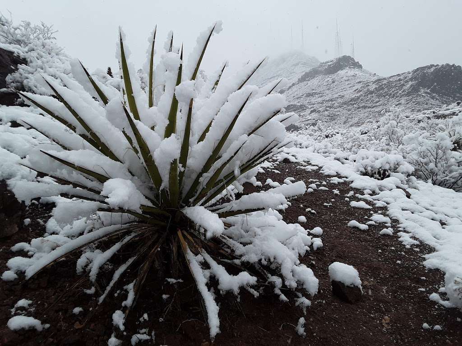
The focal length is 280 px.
Operator: Give me the range from the camera to the yucca leaf located at (169, 133). I need it in centimetres. Roughly is fine. Leave out the unit.
Robot: 106
Operator: Please estimate how far the yucca leaf located at (169, 133) lies from the point at (87, 167). I need it in centimetres. Roughly is fine. Leave out the unit.
Robot: 31
Operator: If I'm looking through this camera, how far away is the snow-covered yucca plant in centimetres? Roughly is fine. Leave out the unit.
Robot: 99
Operator: Along the viewing direction, how far away is the small stone located at (346, 292) in centimetres? Roughly is fine. Leave out the unit.
Robot: 120
